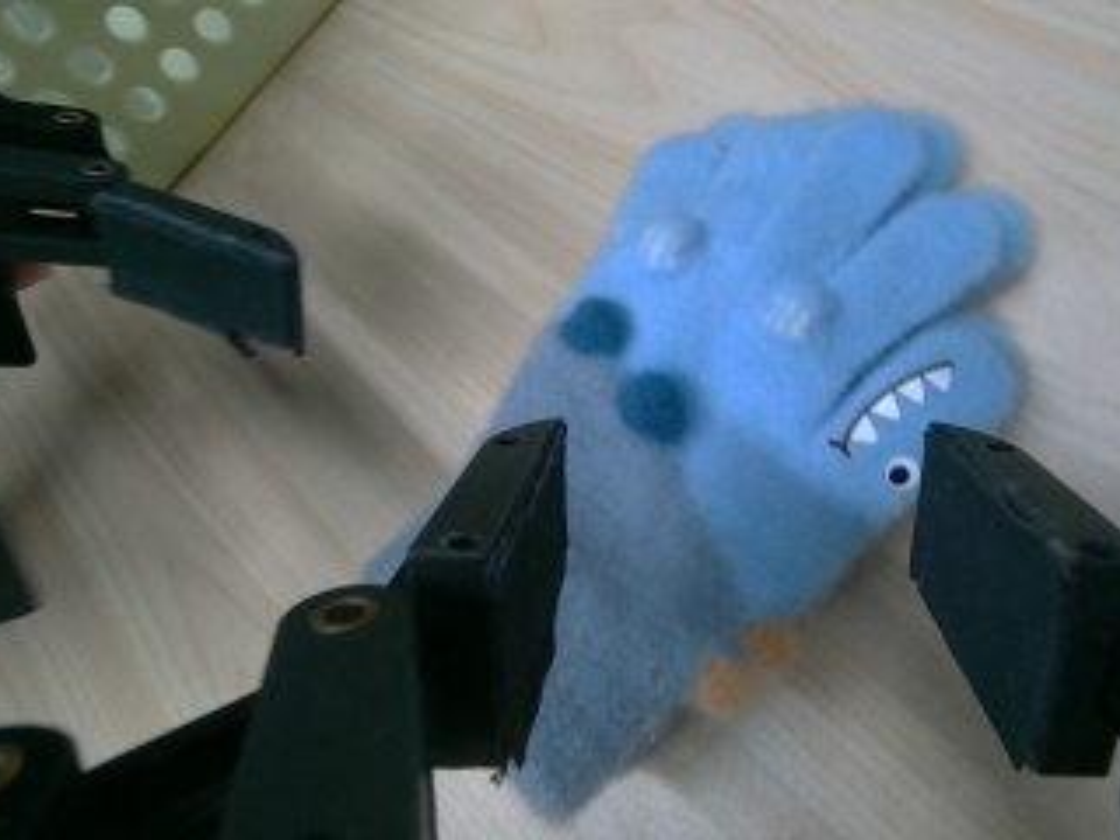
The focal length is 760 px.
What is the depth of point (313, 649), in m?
0.06
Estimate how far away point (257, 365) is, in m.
0.21
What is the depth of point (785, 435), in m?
0.14
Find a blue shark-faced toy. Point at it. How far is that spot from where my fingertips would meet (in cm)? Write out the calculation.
Where the fingertips would meet: at (727, 464), depth ≈ 11.2 cm
Blue shark-faced toy: at (775, 334), depth ≈ 14.4 cm
Ahead = object depth - fingertip depth = 14.4 - 11.2 = 3.2 cm
Right of the fingertips ≈ 1.2 cm
Down from the fingertips ≈ -2.3 cm
Straight-line distance = sqrt(ahead^2 + right^2 + down^2) = sqrt(3.2^2 + 1.2^2 + (-2.3)^2) = 4.1 cm
